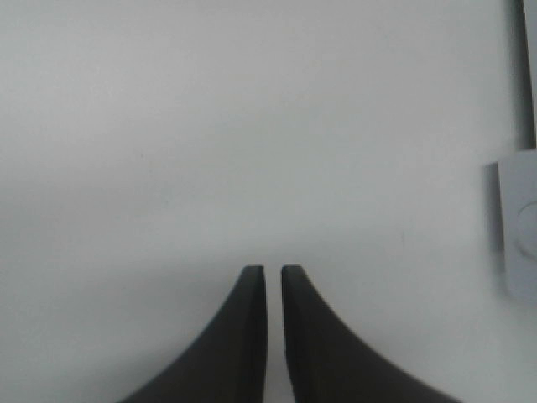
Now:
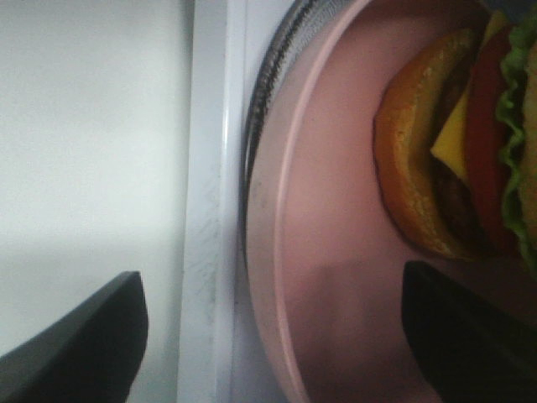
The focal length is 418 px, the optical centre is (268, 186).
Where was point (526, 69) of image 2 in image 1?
out of view
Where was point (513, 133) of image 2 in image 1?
out of view
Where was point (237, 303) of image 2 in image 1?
out of view
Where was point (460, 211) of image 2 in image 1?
out of view
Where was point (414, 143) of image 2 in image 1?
out of view
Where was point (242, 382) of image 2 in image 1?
out of view
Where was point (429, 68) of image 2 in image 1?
out of view
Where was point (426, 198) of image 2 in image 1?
out of view
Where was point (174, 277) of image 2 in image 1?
out of view
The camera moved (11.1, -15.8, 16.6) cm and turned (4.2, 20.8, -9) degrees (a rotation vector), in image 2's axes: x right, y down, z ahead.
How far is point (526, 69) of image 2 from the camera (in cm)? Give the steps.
Match in image 1: out of view, so can't triangulate
Depth by eye ≈ 14.3 cm
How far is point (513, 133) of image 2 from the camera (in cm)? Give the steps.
Match in image 1: out of view, so can't triangulate
Depth by eye ≈ 14.5 cm
